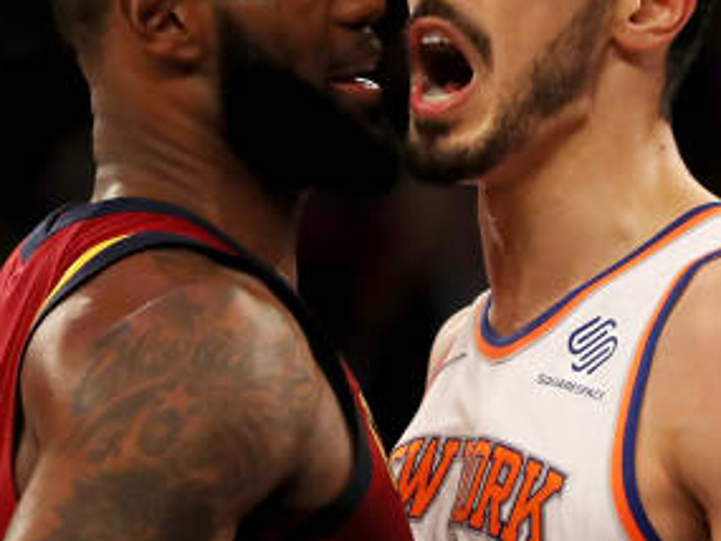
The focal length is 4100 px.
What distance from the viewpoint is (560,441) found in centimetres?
559

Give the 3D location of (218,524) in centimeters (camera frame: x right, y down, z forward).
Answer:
(-15, 27, 443)

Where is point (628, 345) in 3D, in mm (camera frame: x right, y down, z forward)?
(367, 102, 5615)

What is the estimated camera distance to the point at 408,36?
6.29 meters

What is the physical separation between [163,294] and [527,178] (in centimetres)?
162

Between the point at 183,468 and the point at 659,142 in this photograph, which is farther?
the point at 659,142

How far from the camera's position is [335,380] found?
16.2 ft

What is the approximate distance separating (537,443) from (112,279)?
1.04 m

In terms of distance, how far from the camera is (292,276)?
5663 mm

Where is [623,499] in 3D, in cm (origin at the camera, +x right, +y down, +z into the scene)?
(34, 30, 534)

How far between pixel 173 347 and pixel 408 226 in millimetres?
9199

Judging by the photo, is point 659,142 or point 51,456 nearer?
point 51,456

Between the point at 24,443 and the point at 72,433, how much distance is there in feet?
1.27

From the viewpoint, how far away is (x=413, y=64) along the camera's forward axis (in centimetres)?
637

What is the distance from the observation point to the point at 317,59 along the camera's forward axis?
18.2 feet

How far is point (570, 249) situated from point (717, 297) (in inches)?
26.5

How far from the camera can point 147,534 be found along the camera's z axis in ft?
14.3

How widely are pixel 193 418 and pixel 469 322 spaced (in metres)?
2.20

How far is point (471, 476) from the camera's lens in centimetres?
579

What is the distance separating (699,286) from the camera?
5.54 m
